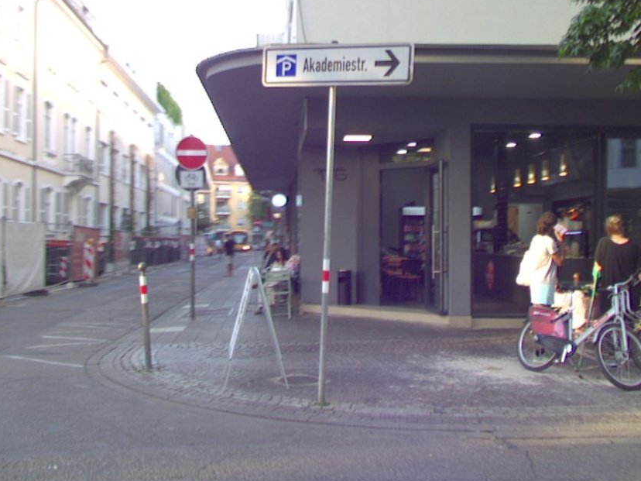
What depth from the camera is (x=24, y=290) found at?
61.9 feet

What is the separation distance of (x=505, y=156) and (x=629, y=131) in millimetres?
3930

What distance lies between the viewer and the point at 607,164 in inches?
564

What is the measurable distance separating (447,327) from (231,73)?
16.0 ft

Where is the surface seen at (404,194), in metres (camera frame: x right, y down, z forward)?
(2.20, -1.20, 20.44)

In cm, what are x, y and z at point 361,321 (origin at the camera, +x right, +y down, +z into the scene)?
(64, 126, 1244)

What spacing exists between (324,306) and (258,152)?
21.4 feet

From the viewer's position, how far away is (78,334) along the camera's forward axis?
1204 centimetres

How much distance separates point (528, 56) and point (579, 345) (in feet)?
11.5

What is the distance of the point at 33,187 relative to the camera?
34.6 metres

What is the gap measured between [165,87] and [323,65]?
235 ft

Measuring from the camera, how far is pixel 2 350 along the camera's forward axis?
405 inches

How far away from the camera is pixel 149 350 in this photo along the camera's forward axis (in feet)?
33.2

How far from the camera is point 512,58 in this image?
9.48 m

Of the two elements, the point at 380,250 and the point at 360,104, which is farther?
the point at 380,250

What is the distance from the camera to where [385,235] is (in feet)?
44.8

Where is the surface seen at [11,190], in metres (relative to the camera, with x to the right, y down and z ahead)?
(-12.95, -2.06, 31.80)

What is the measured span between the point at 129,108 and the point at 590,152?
161 ft

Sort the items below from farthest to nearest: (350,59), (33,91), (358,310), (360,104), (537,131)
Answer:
1. (33,91)
2. (537,131)
3. (358,310)
4. (360,104)
5. (350,59)

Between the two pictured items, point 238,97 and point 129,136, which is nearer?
point 238,97

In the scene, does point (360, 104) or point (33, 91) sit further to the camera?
point (33, 91)

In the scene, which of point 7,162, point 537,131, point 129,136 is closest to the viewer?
point 537,131

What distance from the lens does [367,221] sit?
13811mm
